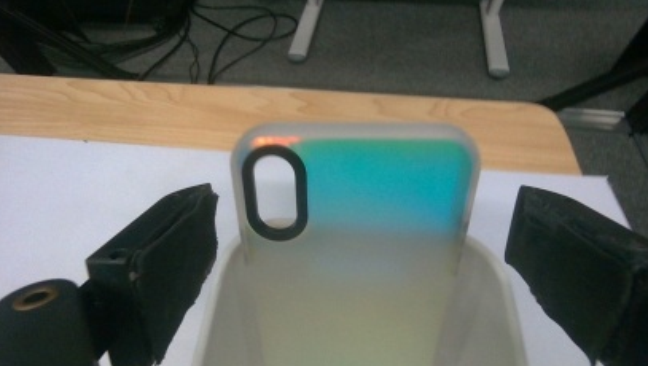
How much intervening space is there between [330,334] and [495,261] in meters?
0.07

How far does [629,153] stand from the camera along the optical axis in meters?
1.09

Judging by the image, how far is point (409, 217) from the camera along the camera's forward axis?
0.11 m

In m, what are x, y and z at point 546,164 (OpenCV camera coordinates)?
(0.183, -0.015, 0.282)

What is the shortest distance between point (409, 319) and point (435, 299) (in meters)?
0.01

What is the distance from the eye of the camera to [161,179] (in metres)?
0.26

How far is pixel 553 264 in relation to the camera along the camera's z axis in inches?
3.10

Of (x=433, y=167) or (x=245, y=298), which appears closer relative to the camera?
(x=433, y=167)

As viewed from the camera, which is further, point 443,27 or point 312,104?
point 443,27

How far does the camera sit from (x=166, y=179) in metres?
0.26

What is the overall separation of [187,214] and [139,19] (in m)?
1.60

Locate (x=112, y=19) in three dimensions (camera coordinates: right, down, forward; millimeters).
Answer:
(-790, -609, 1286)

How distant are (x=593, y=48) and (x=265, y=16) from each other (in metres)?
1.34

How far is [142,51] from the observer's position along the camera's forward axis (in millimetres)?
1396

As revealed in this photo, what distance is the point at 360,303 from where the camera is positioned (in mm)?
129

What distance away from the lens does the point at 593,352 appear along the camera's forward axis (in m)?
0.07

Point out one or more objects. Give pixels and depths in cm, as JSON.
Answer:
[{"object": "iridescent phone case", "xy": [359, 225], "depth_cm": 11.1}]

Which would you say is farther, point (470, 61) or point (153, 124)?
point (470, 61)
